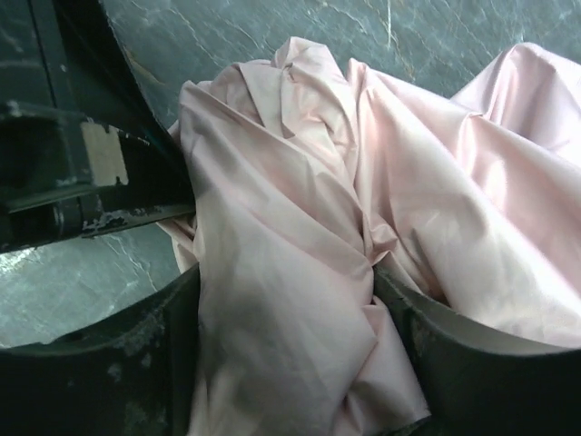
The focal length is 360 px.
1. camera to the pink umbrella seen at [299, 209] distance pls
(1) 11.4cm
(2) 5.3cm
(1) 11.4cm
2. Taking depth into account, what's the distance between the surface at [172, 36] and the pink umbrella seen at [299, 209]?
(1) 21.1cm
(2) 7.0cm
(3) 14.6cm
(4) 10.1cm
(4) 10.1cm
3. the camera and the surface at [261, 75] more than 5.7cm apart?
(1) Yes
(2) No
(1) Yes
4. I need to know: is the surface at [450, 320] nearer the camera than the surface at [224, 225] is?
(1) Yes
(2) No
(1) Yes
